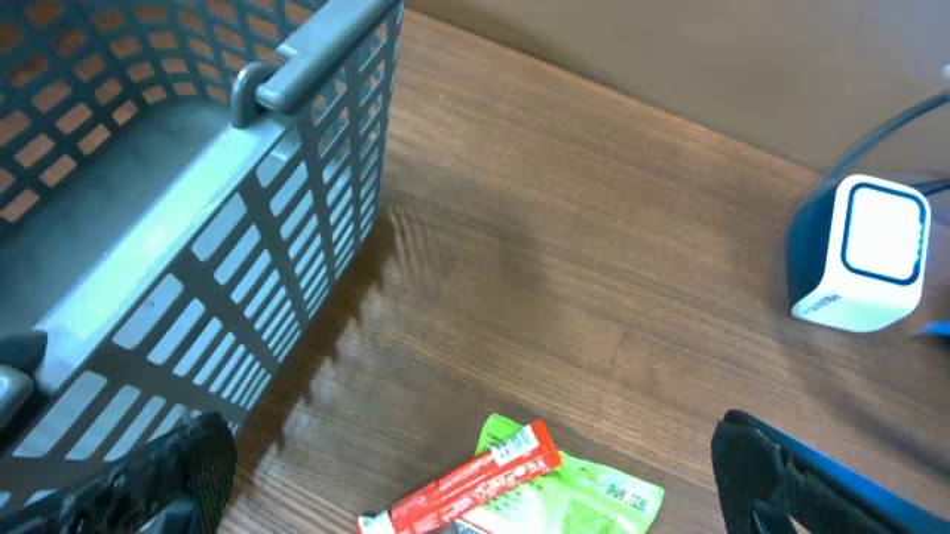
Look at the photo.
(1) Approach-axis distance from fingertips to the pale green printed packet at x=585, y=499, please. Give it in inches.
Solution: approximately 6.4 in
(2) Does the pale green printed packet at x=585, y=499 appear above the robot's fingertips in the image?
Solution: no
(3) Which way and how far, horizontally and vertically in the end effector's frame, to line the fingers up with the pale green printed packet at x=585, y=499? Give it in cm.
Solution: right 7.7 cm, down 22.3 cm
